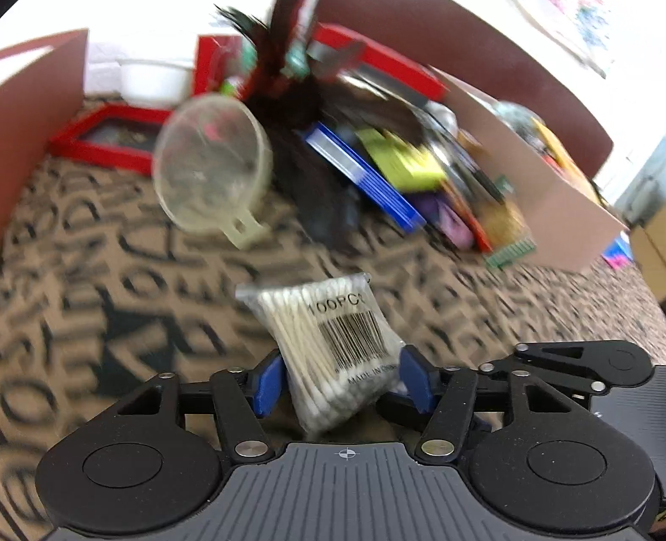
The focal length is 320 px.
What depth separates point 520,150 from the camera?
26.4 centimetres

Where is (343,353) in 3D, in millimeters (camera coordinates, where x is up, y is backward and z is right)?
(-39, -145, 5)

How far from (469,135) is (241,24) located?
272 mm

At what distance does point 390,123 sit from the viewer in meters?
0.214

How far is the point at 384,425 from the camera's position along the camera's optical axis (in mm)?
156

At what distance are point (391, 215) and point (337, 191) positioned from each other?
4.6 cm

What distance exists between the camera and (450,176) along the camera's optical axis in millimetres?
284

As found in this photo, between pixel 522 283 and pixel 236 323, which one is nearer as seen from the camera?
pixel 236 323

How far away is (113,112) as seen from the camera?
0.261 metres

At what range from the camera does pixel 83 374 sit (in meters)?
0.115

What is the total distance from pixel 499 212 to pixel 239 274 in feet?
0.774

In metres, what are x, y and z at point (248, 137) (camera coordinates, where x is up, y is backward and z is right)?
(0.086, -0.186, -0.054)

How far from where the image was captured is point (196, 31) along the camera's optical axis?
30.6cm

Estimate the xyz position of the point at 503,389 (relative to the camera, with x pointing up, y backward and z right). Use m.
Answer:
(-0.038, -0.087, 0.055)

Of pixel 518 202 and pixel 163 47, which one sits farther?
pixel 163 47

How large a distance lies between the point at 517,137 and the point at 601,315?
0.971 ft

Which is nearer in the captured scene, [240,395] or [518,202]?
[240,395]

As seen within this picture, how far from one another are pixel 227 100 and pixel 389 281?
0.173 metres

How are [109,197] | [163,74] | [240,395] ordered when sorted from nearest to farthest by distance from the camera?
[240,395] → [109,197] → [163,74]

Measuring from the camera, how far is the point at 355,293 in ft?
0.533

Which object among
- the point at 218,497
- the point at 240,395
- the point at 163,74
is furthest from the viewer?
the point at 163,74

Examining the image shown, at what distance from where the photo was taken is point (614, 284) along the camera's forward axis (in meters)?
0.449

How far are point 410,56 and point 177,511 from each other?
1.722 feet
